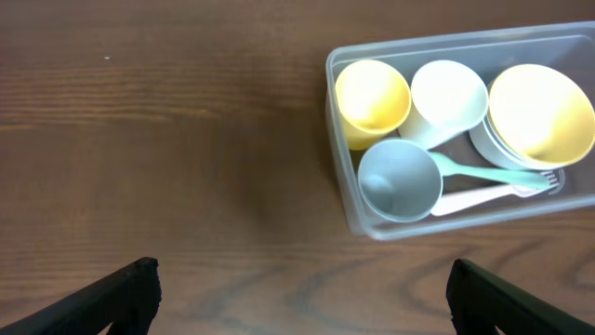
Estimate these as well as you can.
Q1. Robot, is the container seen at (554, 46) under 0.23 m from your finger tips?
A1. No

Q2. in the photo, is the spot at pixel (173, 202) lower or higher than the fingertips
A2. Higher

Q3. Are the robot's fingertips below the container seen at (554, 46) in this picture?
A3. Yes

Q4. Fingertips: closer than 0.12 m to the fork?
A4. No

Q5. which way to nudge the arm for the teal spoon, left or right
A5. Right

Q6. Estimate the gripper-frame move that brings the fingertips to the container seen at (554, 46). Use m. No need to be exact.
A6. Right by 0.28 m, then up by 0.05 m, then forward by 0.29 m

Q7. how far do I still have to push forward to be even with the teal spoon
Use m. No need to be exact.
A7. About 0.24 m

